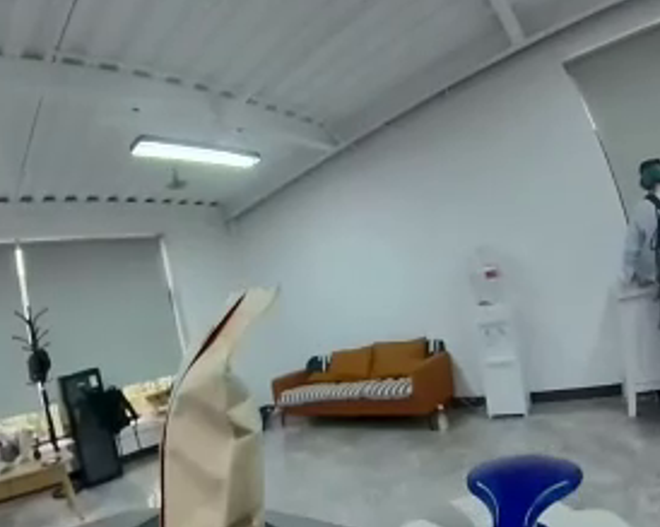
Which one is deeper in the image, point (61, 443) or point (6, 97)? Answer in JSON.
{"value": "point (61, 443)"}
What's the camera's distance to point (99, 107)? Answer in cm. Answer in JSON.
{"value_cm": 220}
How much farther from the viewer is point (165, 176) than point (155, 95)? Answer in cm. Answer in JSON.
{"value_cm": 136}
